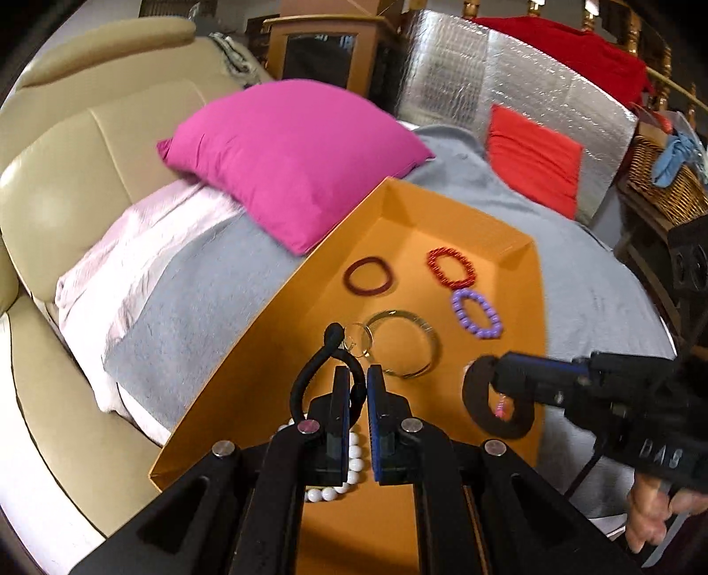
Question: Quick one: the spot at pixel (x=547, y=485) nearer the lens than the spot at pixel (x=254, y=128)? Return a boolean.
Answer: True

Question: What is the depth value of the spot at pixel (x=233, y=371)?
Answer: 153 mm

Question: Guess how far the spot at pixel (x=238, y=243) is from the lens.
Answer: 281 mm

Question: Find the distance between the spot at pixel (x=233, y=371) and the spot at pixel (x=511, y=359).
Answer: 155 mm

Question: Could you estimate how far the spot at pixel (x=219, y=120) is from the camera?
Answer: 287 mm

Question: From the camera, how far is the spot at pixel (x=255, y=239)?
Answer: 285 mm

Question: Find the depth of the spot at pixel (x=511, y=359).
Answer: 113 mm

